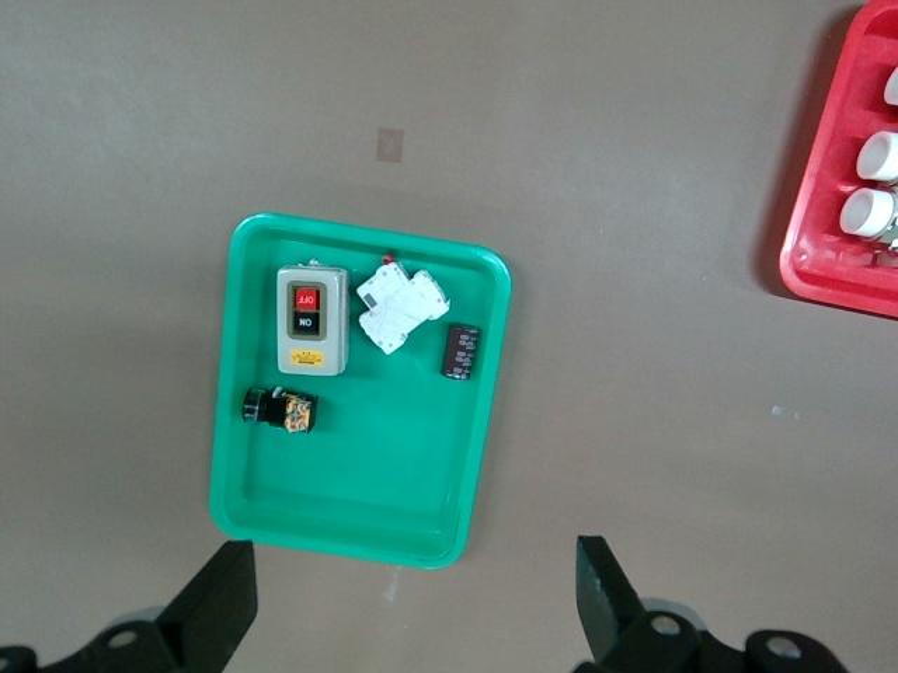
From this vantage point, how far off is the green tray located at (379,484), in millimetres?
575
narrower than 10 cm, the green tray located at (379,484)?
No
